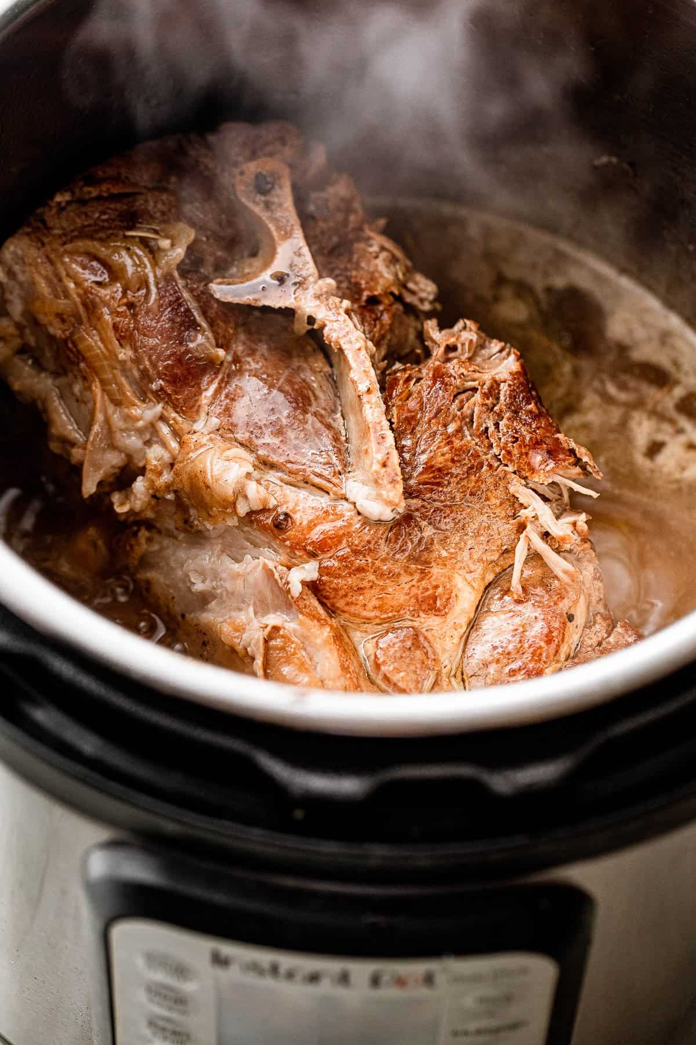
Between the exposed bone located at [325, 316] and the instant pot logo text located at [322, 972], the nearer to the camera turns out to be the instant pot logo text.
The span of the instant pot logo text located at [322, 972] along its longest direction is 59 mm.
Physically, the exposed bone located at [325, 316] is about 132 mm in length.
